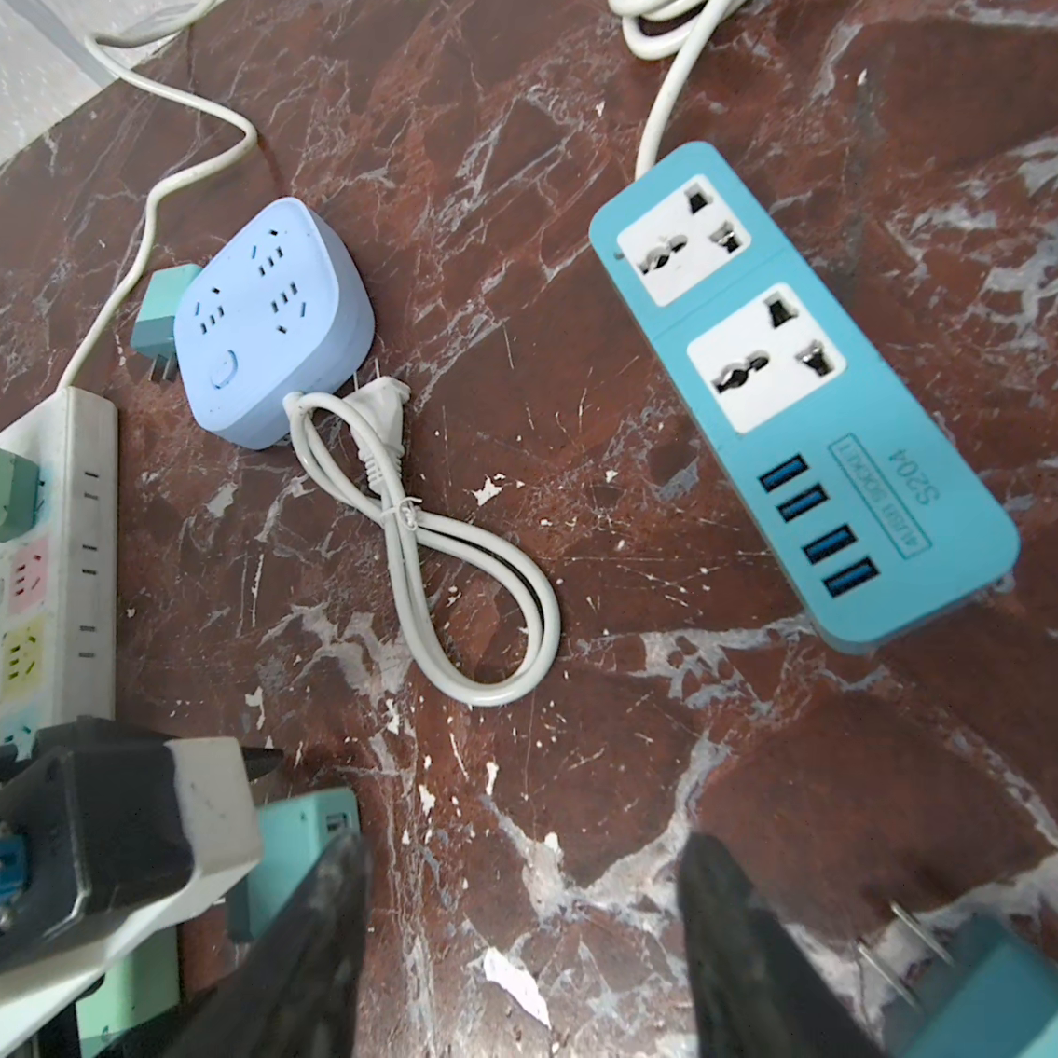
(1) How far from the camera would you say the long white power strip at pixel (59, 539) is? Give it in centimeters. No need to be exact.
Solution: 33 cm.
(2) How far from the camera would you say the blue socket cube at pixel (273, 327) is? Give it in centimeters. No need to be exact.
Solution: 29 cm.
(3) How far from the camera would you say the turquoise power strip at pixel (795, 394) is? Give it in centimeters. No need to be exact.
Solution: 18 cm.
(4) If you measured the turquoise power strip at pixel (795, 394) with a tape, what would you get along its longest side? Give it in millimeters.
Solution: 157 mm.
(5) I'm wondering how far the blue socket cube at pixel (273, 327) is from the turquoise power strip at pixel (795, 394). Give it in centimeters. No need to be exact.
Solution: 23 cm.
